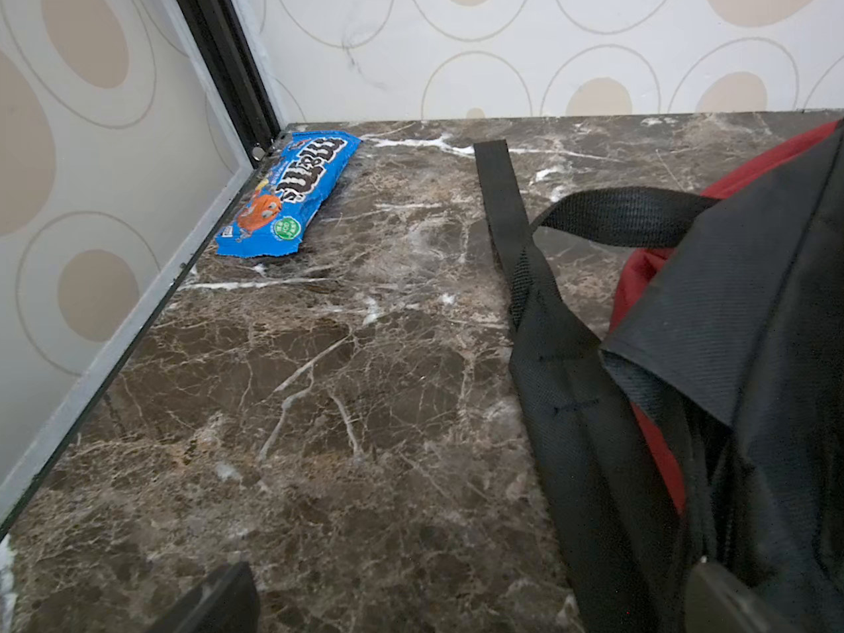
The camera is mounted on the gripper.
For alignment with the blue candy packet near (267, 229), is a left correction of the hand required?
yes
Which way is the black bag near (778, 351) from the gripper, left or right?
right
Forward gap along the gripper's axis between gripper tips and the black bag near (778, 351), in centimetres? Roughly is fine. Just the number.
6
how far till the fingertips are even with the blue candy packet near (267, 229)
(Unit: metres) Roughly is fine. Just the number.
0.22
